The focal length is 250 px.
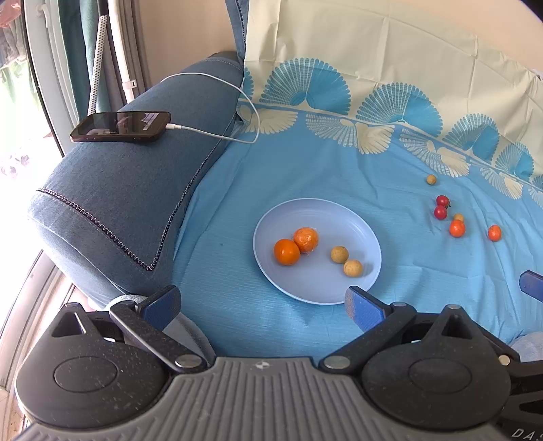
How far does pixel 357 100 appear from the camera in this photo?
2.066 feet

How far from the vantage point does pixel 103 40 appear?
0.456 meters

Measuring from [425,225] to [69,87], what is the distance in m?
1.189

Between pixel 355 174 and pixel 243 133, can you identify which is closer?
pixel 355 174

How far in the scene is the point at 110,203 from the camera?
255mm

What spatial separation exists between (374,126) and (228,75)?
1.424 ft

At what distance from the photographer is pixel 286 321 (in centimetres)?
31.2

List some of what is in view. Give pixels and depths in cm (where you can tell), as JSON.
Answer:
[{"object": "pale blue plate", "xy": [353, 222], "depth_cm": 41.0}, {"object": "phone", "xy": [119, 126], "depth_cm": 31.1}, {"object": "white charging cable", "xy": [243, 92]}]

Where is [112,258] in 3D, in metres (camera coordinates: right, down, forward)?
(-0.170, 0.035, 0.243)

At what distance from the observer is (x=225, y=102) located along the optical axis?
0.539m

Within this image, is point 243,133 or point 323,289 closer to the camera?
point 323,289

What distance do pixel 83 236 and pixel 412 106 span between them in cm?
82.7

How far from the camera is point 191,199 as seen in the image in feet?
1.436

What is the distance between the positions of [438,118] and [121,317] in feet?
2.732

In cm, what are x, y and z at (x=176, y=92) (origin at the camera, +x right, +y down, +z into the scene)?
(-17.6, -27.2, 43.4)

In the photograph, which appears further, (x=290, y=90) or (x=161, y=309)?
(x=290, y=90)

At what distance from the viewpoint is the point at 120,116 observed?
329 mm

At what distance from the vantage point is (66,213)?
0.217 metres
